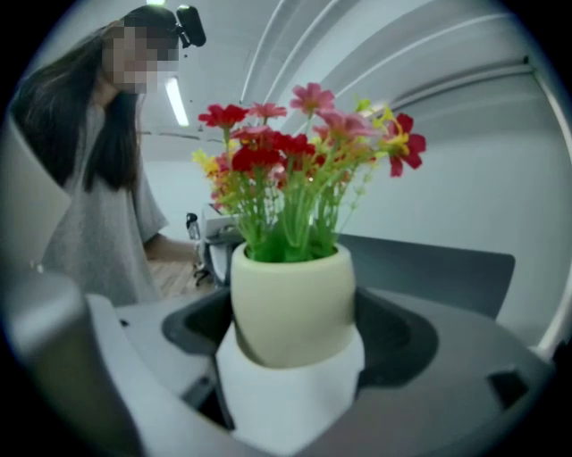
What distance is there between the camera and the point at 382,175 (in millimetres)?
641

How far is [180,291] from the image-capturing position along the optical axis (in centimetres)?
183.4

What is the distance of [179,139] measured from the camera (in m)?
2.59

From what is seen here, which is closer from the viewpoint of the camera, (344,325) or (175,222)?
(344,325)

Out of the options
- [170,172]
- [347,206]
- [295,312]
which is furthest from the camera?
[170,172]

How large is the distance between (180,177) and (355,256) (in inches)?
150.11

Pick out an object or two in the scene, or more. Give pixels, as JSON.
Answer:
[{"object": "flowers", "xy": [294, 151]}]

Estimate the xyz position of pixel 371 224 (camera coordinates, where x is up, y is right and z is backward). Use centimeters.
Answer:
(1.3, 49.4, -72.6)

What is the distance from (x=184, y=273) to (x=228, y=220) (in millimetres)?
3285

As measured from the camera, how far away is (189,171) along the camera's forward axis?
2.75 m

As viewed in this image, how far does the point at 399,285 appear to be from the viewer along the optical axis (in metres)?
0.37

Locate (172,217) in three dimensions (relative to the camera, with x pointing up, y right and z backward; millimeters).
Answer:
(216, -2671, -2577)

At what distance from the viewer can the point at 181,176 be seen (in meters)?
2.66

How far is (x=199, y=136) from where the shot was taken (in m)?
2.67

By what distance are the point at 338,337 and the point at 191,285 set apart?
290.0 cm

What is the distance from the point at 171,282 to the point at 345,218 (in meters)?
3.11

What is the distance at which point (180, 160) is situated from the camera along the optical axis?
103.94 inches

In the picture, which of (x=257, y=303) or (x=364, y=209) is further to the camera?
(x=364, y=209)
